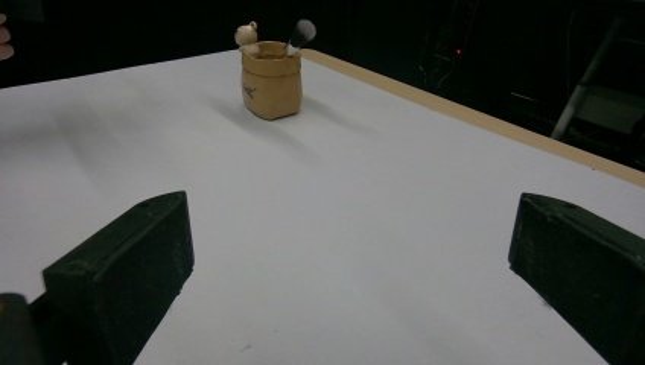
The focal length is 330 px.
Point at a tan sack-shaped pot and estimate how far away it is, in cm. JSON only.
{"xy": [271, 81], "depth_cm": 39.0}
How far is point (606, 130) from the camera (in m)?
1.55
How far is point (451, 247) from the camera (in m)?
0.26
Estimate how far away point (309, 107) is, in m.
0.46
